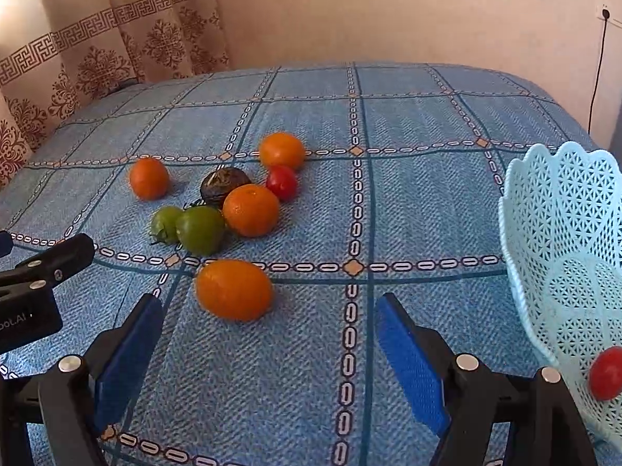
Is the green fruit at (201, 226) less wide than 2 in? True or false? true
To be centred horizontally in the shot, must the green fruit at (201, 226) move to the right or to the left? right
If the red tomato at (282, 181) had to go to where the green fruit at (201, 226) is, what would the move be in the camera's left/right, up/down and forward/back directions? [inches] 2.2 in left, 1.3 in down, 1.2 in back
